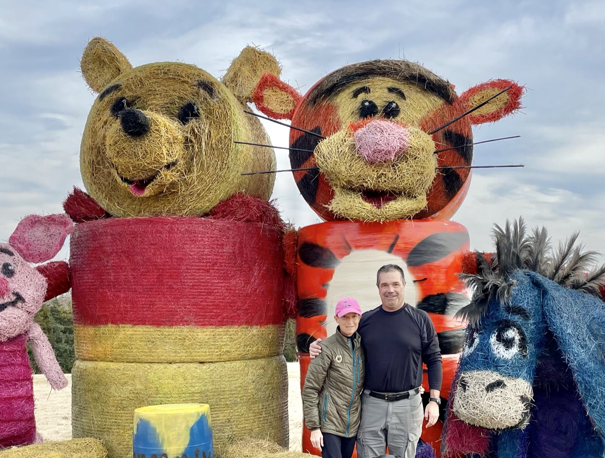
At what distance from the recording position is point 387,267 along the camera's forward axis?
11.7 feet

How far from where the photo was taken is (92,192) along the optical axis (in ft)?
16.6

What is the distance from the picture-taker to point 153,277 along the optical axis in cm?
461

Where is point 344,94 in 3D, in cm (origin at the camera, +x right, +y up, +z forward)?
(28, 88, 485)

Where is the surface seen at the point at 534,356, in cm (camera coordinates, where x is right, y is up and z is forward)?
(119, -65, 365)

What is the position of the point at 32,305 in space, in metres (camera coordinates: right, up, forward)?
(-1.70, -0.48, 4.74)

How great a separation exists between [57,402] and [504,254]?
8.53 m

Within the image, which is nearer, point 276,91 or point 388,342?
point 388,342

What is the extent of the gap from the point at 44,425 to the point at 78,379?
3.78 m

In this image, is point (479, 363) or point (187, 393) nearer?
point (479, 363)

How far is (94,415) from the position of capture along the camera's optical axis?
4.65 meters

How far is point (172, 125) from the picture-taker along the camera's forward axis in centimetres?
468

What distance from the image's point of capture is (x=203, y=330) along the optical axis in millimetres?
4584

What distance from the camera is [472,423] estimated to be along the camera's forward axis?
362cm

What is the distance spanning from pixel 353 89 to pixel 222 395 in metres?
2.14

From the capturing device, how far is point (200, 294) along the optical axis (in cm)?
461

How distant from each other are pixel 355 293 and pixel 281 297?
28.6 inches

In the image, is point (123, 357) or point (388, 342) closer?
point (388, 342)

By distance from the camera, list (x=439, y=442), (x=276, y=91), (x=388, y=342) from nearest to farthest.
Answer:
(x=388, y=342) < (x=439, y=442) < (x=276, y=91)

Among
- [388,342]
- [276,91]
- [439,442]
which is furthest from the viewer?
[276,91]

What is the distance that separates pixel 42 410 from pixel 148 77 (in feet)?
20.4

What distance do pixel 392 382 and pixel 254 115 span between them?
231 centimetres

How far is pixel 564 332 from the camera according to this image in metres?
3.58
